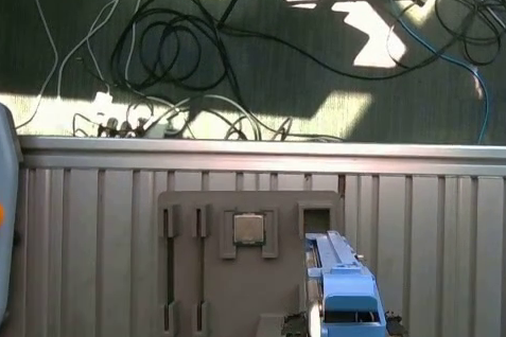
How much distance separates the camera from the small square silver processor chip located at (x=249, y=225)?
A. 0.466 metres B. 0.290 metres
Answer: A.
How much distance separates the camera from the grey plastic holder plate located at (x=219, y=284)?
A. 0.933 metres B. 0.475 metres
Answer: B.
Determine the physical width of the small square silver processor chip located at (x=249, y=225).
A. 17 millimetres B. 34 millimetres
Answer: B.
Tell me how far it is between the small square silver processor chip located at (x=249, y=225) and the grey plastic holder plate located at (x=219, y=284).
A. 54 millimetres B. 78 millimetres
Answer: B.
